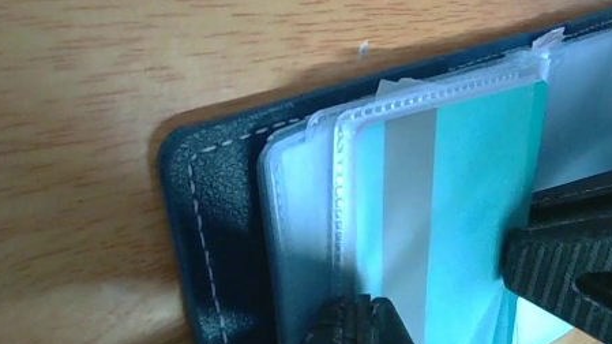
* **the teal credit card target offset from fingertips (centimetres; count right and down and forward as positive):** (1.7, -2.0, 1.9)
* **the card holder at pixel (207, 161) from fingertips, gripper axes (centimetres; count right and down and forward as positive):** (-2.1, -3.6, -0.5)
